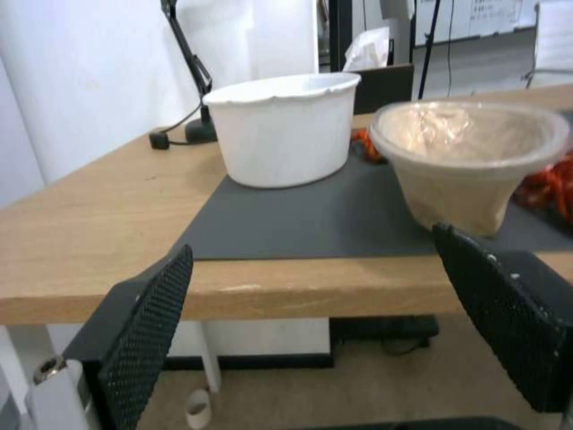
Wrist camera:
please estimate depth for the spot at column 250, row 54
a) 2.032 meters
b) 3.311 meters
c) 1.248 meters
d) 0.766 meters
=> d
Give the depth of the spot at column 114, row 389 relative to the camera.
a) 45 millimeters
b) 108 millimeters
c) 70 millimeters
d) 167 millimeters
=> c
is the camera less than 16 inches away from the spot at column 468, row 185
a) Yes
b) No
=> a
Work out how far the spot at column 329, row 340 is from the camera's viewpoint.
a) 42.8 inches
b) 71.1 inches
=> a
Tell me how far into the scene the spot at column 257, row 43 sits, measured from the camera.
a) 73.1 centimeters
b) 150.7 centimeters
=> a
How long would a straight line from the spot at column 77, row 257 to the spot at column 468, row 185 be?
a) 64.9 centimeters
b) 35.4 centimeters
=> b
